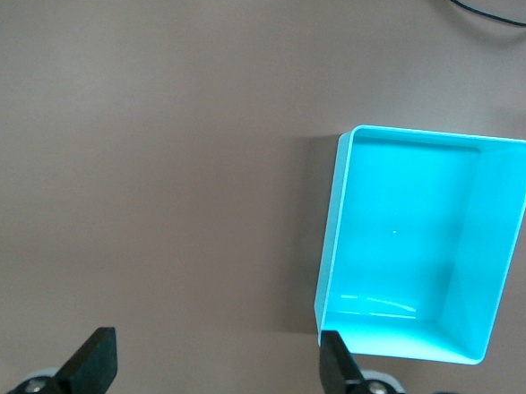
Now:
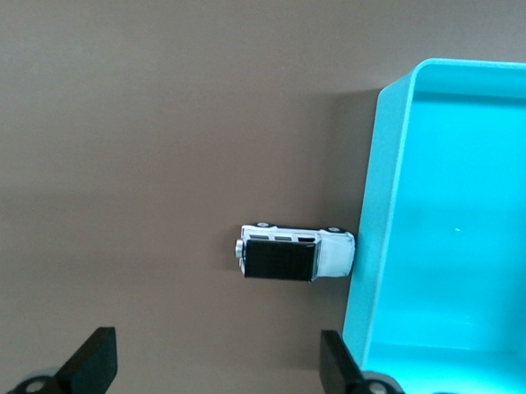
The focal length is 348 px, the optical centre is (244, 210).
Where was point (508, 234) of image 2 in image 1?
[430, 236]
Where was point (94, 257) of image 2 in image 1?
[137, 250]
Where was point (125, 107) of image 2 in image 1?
[164, 145]
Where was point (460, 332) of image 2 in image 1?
[399, 307]
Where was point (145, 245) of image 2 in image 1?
[174, 242]
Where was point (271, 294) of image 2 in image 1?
[263, 278]
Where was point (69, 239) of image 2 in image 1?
[119, 237]
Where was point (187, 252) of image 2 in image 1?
[204, 246]
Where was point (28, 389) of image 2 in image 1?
on the gripper
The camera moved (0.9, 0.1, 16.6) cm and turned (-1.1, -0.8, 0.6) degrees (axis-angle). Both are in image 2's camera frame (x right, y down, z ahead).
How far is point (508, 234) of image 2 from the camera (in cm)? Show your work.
Same point in image 1: (430, 236)
Lens distortion: small
Corrected for the turn = (430, 236) rotated by (1.1, 0.8, -0.6) degrees = (436, 227)
Disparity in x = 436 - 508 = -72 px
Pixels from centre = 436 - 244 = 192 px
Depth = (focal length * move right - pixels from centre * move ahead) / disparity = (348 * 0.9 - 192 * 16.6) / (-72) = (313.2 - 3187.2) / (-72) = -2874 / (-72) = 39.9 cm
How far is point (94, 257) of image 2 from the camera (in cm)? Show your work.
Same point in image 1: (137, 250)
Lens distortion: small
Corrected for the turn = (137, 250) rotated by (1.1, 0.8, -0.6) degrees = (143, 244)
Disparity in x = 143 - 94 = 49 px
Pixels from centre = 143 - 244 = -101 px
Depth = (focal length * move right - pixels from centre * move ahead) / disparity = (348 * 0.9 - (-101) * 16.6) / 49 = (313.2 - (-1676.6)) / 49 = 1989.8 / 49 = 40.6 cm
